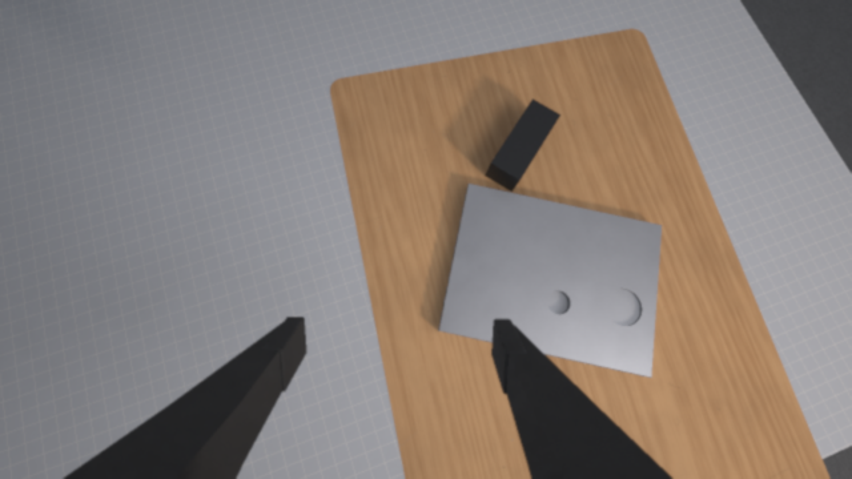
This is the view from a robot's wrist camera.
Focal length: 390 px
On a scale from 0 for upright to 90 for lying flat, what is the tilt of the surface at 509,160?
Around 90°.
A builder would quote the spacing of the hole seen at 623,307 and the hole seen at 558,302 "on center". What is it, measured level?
Around 6 centimetres.
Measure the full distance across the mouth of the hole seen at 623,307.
Around 3 centimetres.
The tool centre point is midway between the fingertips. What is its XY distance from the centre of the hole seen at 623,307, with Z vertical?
Around 19 centimetres.
